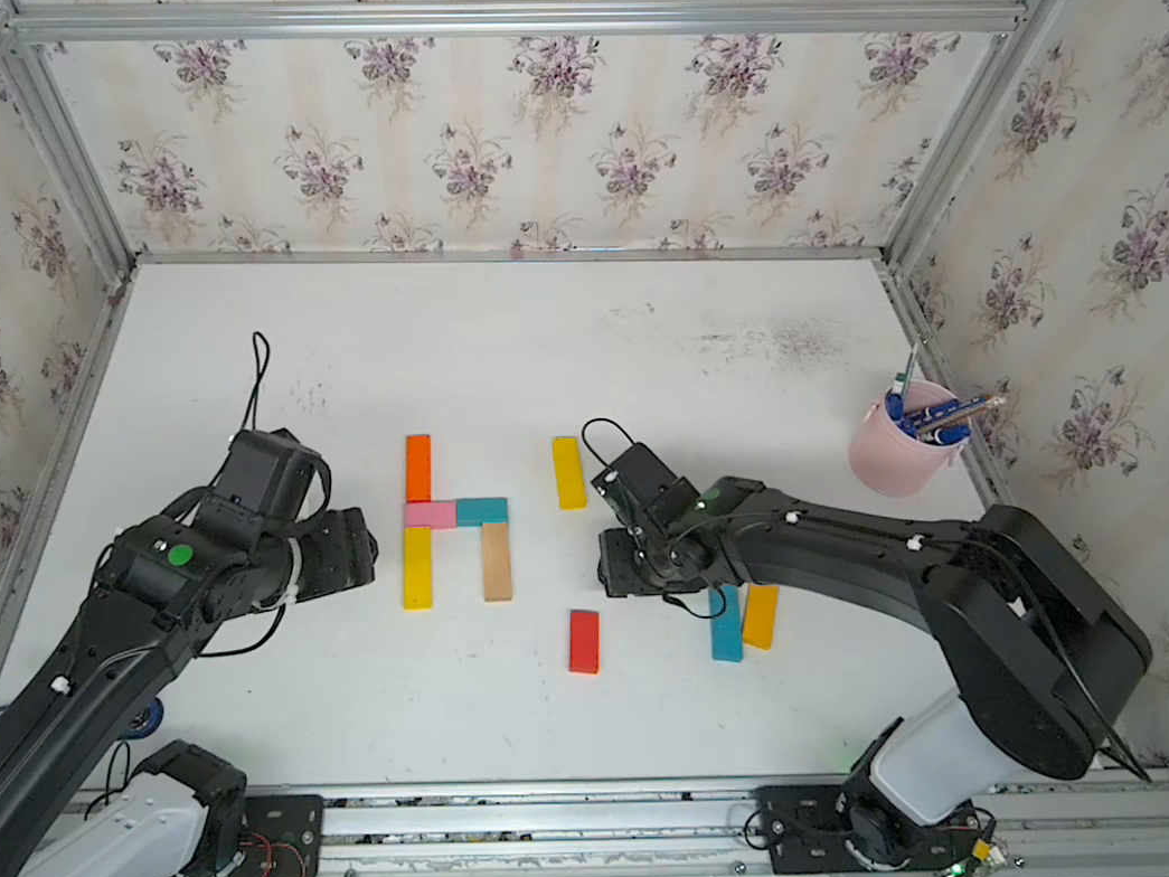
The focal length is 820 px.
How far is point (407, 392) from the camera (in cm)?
107.7
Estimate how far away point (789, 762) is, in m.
0.797
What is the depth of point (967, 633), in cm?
45.6
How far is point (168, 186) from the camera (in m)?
1.165
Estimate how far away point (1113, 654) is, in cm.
46.8
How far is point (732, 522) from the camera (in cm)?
63.5
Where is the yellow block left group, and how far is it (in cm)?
(418, 543), 93.3 cm
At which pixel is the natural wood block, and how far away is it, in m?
(498, 547), 0.925 m
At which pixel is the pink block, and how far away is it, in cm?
(416, 511), 96.8 cm
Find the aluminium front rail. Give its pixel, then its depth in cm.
(1061, 828), 77.2 cm
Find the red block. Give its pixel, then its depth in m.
(583, 625), 0.869 m
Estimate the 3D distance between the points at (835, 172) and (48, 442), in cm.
114.3
